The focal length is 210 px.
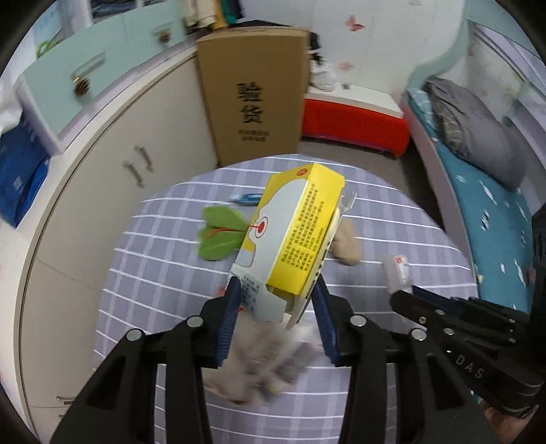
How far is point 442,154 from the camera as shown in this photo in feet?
2.689

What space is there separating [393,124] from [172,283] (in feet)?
4.732

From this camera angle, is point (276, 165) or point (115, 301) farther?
point (276, 165)

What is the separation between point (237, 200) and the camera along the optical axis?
0.296 meters

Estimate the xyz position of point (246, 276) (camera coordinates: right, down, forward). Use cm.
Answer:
(-1.6, 2.8, 11.9)

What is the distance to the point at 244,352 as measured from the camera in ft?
0.633

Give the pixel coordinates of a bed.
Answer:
[488, 191]

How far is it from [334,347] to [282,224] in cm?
6.7

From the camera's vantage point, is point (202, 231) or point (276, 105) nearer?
point (202, 231)

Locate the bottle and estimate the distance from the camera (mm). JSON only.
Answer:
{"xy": [398, 272], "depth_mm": 147}

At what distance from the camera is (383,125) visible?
1.114 metres

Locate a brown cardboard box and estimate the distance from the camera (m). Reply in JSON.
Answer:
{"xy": [253, 96], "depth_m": 0.777}

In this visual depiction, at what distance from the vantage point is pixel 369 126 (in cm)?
115.0

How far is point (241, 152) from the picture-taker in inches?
42.75

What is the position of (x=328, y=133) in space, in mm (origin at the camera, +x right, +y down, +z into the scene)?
(359, -632, 1263)

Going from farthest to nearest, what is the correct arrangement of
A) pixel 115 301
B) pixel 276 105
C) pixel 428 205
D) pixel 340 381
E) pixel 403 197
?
1. pixel 428 205
2. pixel 276 105
3. pixel 403 197
4. pixel 115 301
5. pixel 340 381

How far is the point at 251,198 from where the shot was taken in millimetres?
288

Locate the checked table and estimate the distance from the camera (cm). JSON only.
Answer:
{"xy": [164, 260], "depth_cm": 25.5}

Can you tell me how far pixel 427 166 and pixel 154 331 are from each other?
137.6 centimetres

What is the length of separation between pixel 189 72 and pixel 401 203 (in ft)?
2.904

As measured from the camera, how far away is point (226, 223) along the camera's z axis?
256 mm
